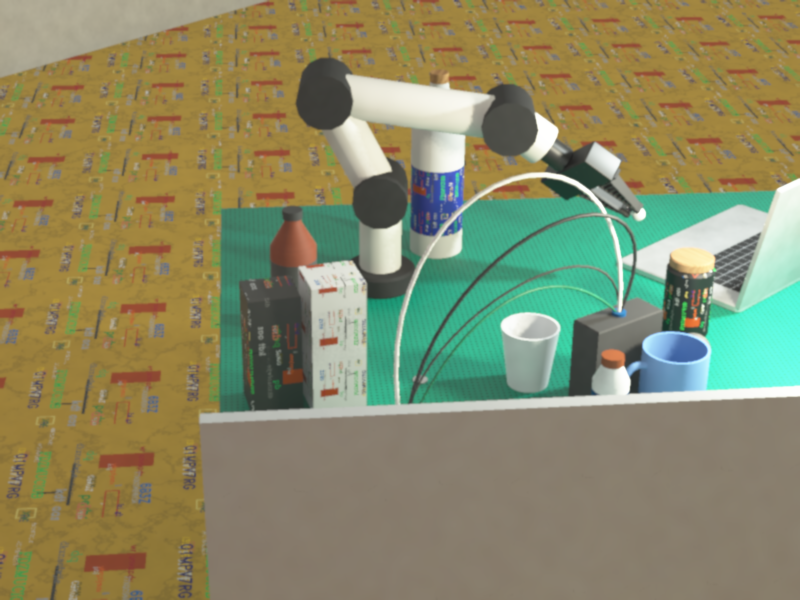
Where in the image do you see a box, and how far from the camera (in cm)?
[333,334], 197.8 cm

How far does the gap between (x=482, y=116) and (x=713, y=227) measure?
1.871ft

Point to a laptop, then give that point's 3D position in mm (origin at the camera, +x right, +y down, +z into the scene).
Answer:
(737, 250), at (570, -84, 2493)

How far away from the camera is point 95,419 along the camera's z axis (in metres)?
3.17

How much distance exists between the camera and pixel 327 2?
20.168 ft

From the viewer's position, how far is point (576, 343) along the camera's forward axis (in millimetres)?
2028

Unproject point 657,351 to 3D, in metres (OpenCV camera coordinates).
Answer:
(0.356, 0.071, 2.044)

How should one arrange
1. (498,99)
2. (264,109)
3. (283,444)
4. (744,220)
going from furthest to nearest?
(264,109), (744,220), (498,99), (283,444)

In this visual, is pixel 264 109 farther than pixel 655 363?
Yes

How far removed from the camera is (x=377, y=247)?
7.626 feet

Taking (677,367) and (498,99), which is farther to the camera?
(498,99)

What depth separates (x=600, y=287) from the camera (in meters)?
2.39

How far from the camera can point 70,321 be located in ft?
11.71

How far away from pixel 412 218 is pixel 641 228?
42.3 cm

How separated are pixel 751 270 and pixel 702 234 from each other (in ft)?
0.97

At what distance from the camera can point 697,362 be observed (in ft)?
6.44

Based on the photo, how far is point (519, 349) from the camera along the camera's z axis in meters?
2.05

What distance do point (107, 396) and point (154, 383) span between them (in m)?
0.11

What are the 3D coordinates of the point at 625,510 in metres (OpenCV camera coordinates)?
(0.261, 0.244, 1.709)
